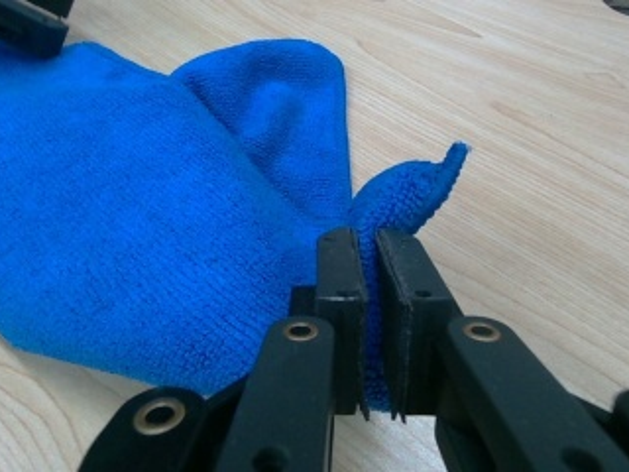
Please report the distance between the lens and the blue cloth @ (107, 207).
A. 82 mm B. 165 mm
B. 165 mm
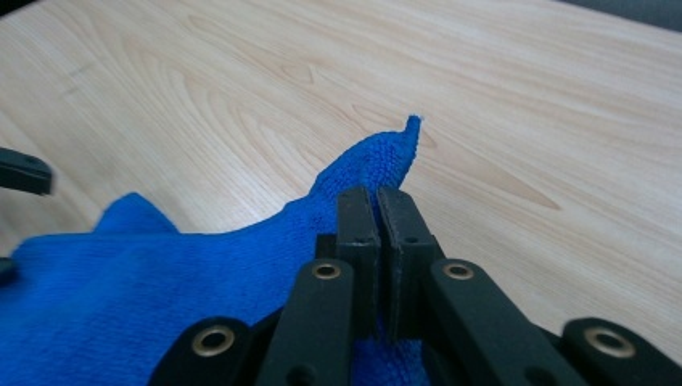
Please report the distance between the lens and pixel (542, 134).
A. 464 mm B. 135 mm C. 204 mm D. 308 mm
C. 204 mm
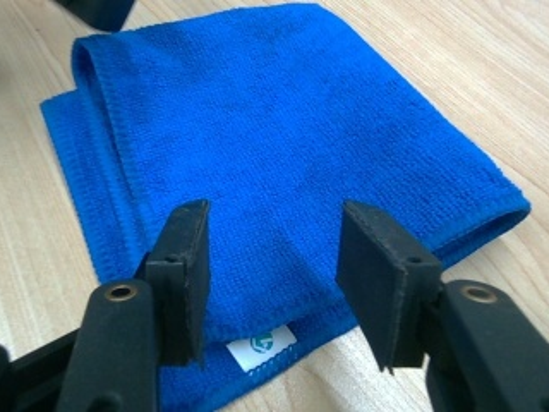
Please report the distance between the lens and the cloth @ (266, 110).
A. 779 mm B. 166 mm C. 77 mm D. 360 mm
B. 166 mm
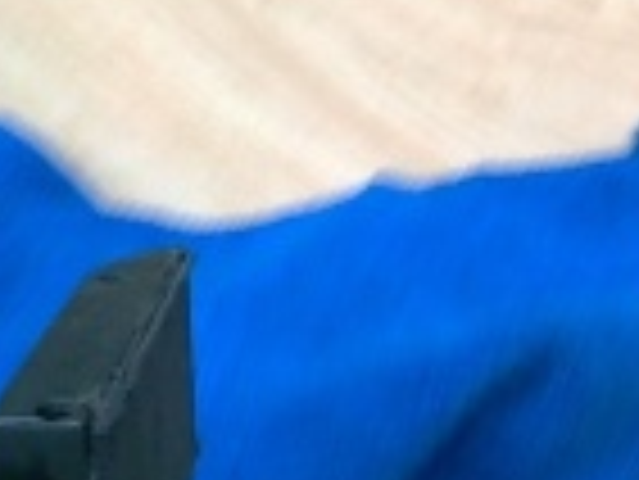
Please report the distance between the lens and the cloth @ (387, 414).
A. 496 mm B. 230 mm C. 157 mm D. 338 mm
C. 157 mm
